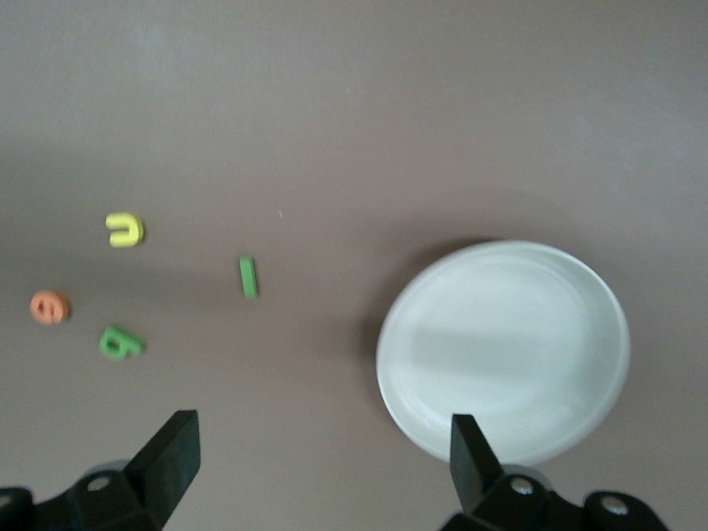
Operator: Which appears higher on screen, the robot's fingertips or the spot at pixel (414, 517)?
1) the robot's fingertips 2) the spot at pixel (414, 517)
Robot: 1) the robot's fingertips
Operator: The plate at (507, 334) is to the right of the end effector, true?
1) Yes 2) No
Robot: 1) Yes
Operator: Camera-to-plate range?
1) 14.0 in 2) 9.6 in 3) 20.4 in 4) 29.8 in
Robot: 1) 14.0 in
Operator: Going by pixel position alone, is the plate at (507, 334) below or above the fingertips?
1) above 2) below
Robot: 1) above
